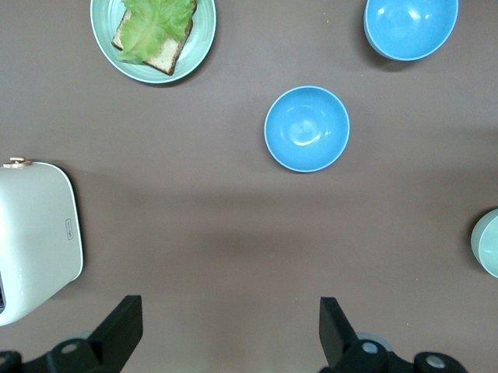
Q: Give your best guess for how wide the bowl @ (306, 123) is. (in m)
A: Something like 0.135 metres.
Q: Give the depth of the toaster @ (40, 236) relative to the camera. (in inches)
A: About 17.7 inches.
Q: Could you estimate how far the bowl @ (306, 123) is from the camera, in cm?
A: That's 50.9 centimetres.
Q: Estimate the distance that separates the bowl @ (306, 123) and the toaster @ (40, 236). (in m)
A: About 0.454 metres apart.
